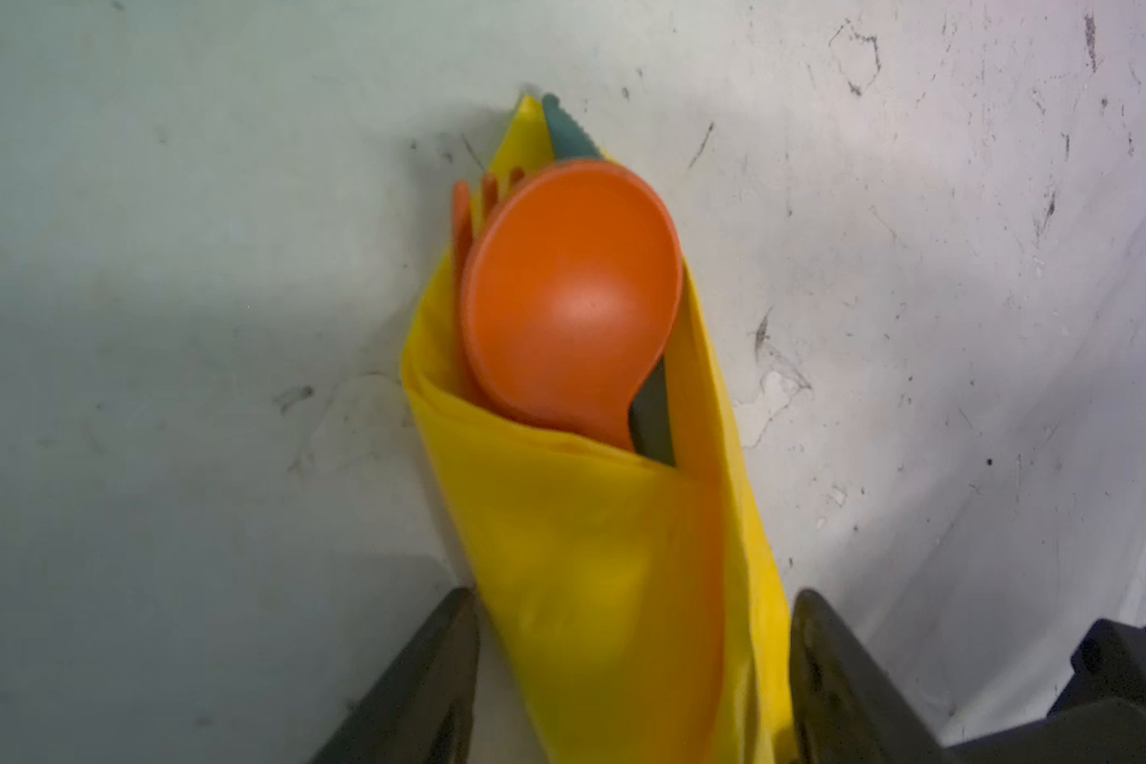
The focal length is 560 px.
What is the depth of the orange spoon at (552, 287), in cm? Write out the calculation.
True size: about 3.7 cm
Opposite edges: (467, 259), (672, 327)
Size in pixels = sqrt((672 - 467)^2 + (327 - 259)^2) = 216 px
Depth = focal length * true size / size in pixels = 560 * 3.7 / 216 = 9.6 cm
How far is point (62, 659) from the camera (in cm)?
7.0
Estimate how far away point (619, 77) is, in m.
0.118
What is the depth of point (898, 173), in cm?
17.8
